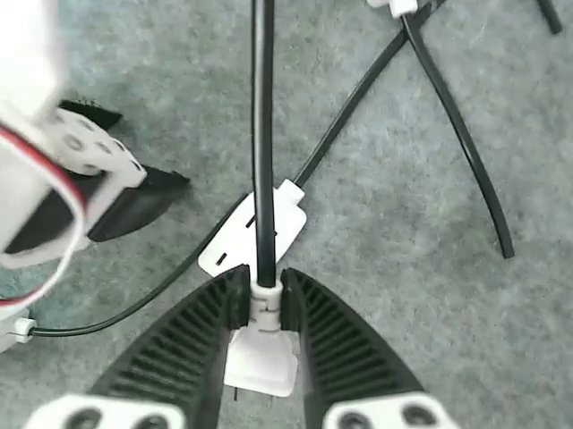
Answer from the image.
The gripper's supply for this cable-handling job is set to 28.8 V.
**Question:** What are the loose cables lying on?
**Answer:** A mottled grey surface

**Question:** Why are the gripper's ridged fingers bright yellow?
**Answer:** They aren't yellow; they're black.

**Question:** Tell me the distance from the viewpoint to the socket at (231, 242). Use cm. Round it.
**Answer:** Estimated at 18 centimetres.

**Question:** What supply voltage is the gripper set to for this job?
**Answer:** The gripper's supply is set to 28.8 V.

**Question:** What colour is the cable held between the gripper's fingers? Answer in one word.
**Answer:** Black

